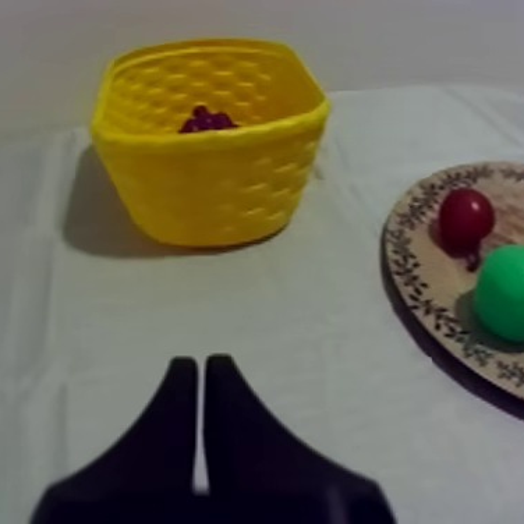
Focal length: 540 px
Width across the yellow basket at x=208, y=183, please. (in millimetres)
169 mm
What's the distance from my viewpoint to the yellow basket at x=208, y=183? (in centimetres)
39.7 cm
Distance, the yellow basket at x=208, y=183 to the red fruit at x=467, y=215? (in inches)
8.4 in
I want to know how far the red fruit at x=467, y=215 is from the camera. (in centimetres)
39.3 cm
